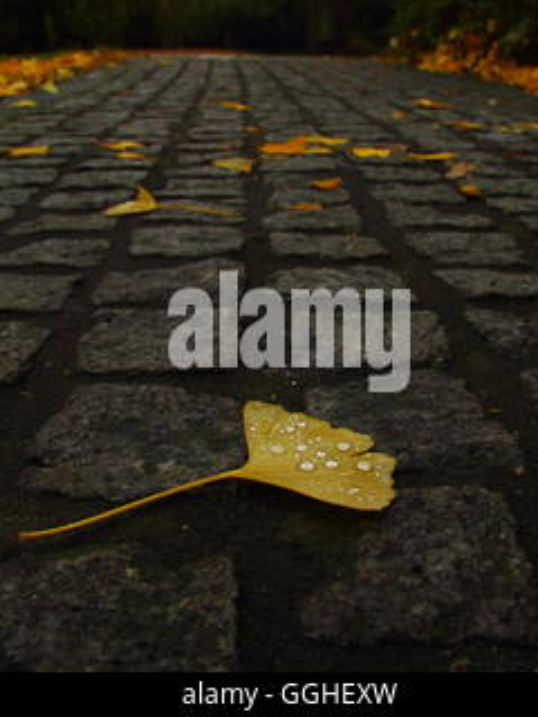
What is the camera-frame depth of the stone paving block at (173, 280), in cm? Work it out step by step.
Edges: (97, 287), (241, 267)
True span parallel to the image plane ~ 9.1 cm
Apparent span = sqrt((241 - 97)**2 + (287 - 267)**2) = 145 px
Focal length ~ 880 px
Depth = focal length * true span / apparent span = 880 * 9.1 / 145 = 55.2 cm
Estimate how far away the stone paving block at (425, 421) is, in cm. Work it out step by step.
Edges: (306, 394), (520, 462)
True span parallel to the image plane ~ 10.2 cm
Apparent span = sqrt((520 - 306)**2 + (462 - 394)**2) = 225 px
Depth = focal length * true span / apparent span = 880 * 10.2 / 225 = 39.9 cm
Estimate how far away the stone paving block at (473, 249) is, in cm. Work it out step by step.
Edges: (414, 248), (519, 249)
True span parallel to the image plane ~ 7.5 cm
Apparent span = sqrt((519 - 414)**2 + (249 - 248)**2) = 105 px
Depth = focal length * true span / apparent span = 880 * 7.5 / 105 = 62.9 cm
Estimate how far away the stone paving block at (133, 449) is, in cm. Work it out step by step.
Edges: (32, 439), (244, 446)
True span parallel to the image plane ~ 9.4 cm
Apparent span = sqrt((244 - 32)**2 + (446 - 439)**2) = 212 px
Depth = focal length * true span / apparent span = 880 * 9.4 / 212 = 39.0 cm
